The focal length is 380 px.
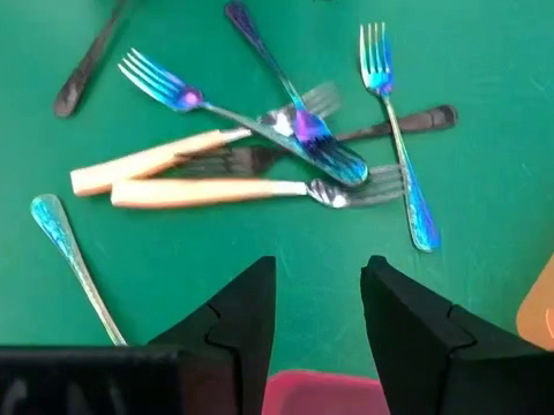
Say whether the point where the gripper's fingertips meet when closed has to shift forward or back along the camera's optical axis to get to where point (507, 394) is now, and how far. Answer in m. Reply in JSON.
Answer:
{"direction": "back", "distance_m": 0.063}

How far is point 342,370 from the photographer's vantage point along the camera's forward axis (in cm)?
22.1

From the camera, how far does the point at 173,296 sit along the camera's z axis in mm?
243

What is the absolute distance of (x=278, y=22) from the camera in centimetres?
32.5

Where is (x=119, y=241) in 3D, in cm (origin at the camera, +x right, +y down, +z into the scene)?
(-10.9, 2.4, 26.0)

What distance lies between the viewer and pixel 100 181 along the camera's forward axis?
10.39 inches

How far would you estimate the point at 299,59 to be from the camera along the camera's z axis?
0.308m

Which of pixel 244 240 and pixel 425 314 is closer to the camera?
pixel 425 314

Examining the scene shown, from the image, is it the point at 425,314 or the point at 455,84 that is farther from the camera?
the point at 455,84

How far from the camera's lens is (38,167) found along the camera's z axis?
28.6 centimetres

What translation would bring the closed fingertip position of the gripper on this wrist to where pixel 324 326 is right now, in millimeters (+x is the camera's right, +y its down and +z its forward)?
(17, 55, 122)

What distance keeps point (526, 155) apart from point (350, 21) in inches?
7.00

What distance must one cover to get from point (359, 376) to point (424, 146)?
0.164 meters

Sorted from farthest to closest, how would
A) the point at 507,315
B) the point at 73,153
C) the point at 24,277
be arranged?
the point at 73,153 > the point at 24,277 > the point at 507,315

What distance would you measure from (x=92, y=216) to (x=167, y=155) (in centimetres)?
6.9

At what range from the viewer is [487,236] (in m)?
0.244

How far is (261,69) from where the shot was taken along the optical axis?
0.306 metres

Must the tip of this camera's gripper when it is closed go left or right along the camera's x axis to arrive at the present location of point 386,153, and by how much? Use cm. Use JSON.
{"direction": "right", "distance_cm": 6.7}

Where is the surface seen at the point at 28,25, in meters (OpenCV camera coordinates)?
(-0.226, -0.165, 0.343)

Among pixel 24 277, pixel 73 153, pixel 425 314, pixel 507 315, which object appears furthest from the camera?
pixel 73 153

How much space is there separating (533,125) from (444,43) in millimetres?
96

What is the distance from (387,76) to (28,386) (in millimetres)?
304

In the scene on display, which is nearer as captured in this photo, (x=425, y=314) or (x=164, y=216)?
(x=425, y=314)

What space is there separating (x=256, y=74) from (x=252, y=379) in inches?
10.72

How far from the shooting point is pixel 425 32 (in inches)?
12.22

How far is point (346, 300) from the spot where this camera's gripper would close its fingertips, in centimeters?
13.6

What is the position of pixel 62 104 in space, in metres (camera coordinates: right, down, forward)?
(-0.173, -0.084, 0.305)
